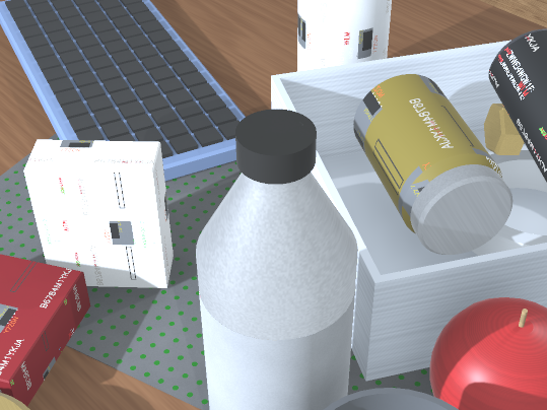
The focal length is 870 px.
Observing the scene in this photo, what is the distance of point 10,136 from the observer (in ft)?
2.152

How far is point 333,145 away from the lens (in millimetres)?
620

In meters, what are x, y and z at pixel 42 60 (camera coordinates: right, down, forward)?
(-0.187, -0.117, 0.707)

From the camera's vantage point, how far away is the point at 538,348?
0.401 metres

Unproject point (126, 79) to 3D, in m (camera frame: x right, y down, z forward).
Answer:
(-0.116, -0.099, 0.689)

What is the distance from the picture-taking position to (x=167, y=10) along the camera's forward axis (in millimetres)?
808

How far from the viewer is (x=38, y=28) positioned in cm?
74.7

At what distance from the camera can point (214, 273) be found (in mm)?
343

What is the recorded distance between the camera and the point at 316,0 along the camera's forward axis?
59.3 centimetres

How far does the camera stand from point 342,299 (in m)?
0.350

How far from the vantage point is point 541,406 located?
39.5cm

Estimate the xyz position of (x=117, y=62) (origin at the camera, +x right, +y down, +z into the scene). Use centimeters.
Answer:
(-12.6, -11.4, 70.3)
